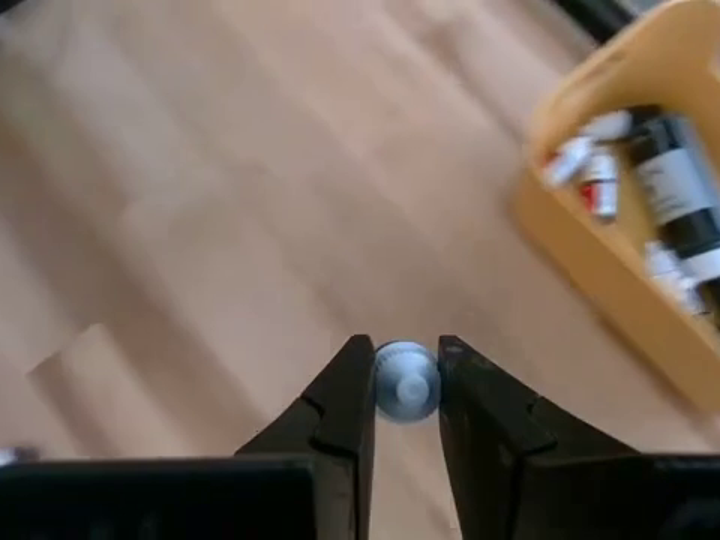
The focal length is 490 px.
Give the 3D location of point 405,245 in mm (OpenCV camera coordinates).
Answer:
(28, -15, 291)

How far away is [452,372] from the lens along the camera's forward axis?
0.280 ft

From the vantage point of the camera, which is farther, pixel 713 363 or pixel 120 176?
pixel 120 176

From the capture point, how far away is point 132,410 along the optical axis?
0.262m

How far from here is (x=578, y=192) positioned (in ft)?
0.959

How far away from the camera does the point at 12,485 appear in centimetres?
3.5

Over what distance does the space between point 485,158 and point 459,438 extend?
25.4cm

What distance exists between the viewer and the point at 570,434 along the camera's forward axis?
0.204 feet

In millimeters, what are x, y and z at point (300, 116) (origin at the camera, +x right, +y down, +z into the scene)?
(-38, -99, 311)

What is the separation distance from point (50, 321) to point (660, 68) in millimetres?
375

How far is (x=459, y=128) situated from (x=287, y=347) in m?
0.175

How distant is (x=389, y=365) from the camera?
100 mm

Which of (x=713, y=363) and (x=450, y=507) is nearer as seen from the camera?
(x=713, y=363)

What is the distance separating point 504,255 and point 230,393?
178 millimetres

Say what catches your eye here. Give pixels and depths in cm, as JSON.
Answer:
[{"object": "bin", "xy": [654, 255], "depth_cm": 27.5}]

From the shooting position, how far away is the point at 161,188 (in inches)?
11.64

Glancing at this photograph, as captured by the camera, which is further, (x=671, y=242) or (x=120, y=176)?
(x=120, y=176)

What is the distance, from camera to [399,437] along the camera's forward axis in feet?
0.863
